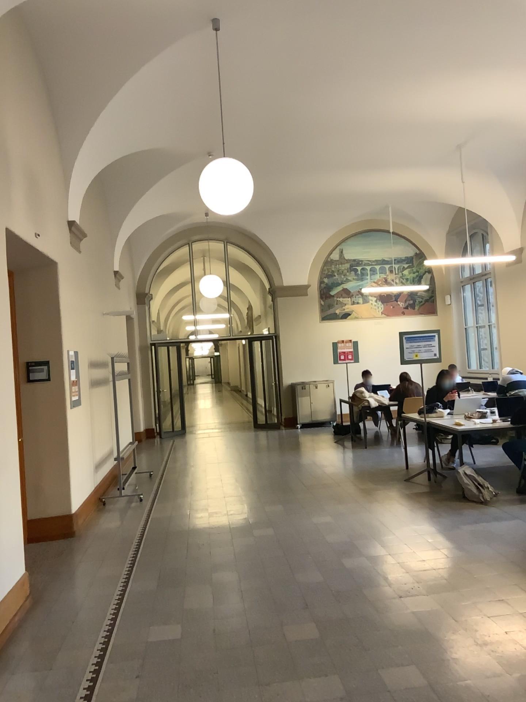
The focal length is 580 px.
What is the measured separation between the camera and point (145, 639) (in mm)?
3381

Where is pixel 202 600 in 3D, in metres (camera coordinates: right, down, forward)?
(-0.39, 1.70, 3.86)

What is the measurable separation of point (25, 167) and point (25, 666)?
11.4 ft

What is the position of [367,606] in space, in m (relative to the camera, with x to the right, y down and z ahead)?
(0.65, 1.62, 3.61)

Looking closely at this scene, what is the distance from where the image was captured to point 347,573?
4.16m

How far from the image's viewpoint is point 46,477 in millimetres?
4992

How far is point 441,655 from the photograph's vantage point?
301cm

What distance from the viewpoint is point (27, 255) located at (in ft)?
15.7

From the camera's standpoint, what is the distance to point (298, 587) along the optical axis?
13.1 feet

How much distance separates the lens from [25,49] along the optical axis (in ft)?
16.1

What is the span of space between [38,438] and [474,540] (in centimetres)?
367

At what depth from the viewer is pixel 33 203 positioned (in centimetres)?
475

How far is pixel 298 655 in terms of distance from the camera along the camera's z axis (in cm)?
309

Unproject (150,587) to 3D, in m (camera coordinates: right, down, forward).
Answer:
(-0.79, 1.72, 4.13)

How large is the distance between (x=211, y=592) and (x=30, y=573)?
1.51m
